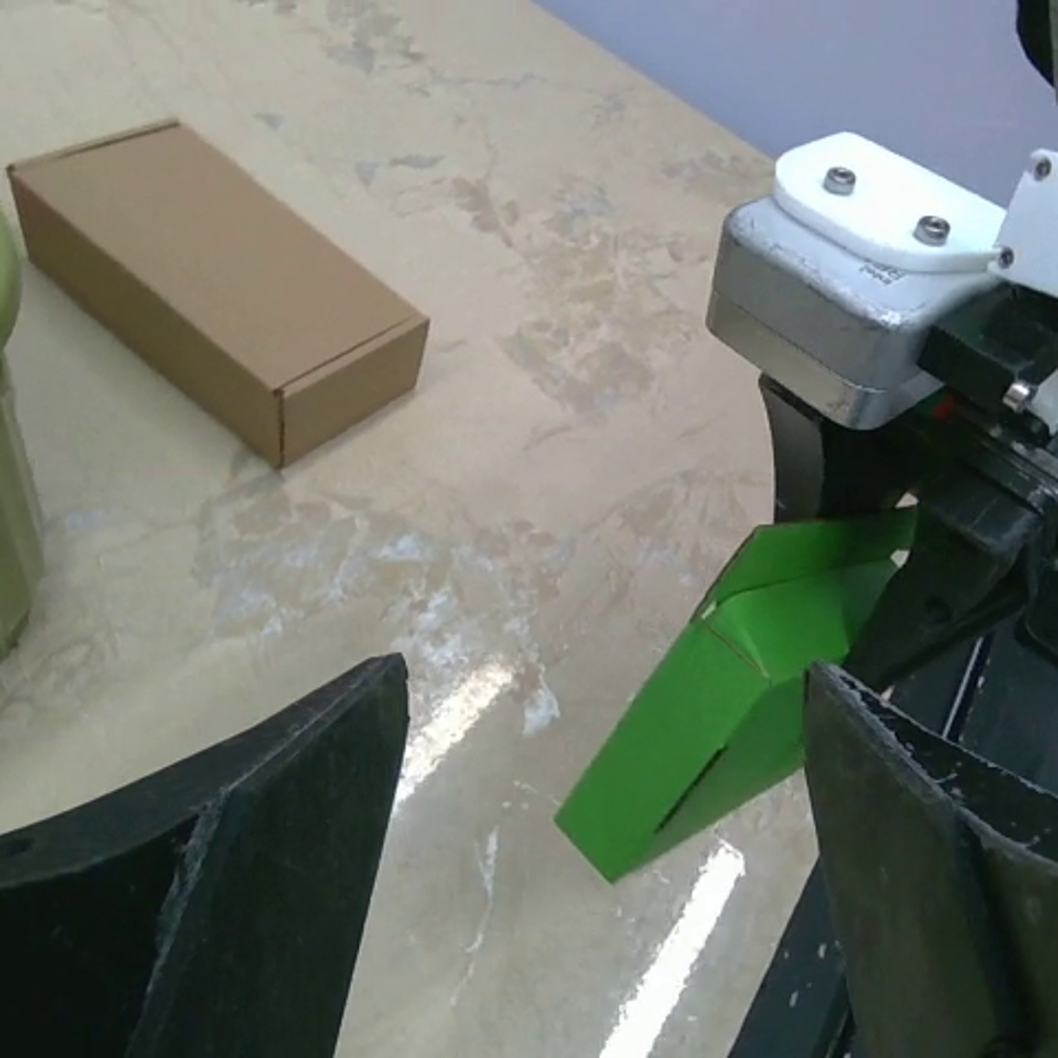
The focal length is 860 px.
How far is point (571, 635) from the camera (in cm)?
41.1
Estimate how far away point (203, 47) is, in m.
0.579
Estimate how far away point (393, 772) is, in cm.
13.9
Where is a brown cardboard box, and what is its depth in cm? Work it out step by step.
Position in the image: (230, 296)
Edge pixels: (55, 154), (373, 409)
Size in the image = sqrt((373 - 55)^2 + (409 - 154)^2) = 408 px
Actual size ≈ 18.9 cm
Distance from the camera = focal length * actual size / size in the image = 860 * 18.9 / 408 = 39.8 cm
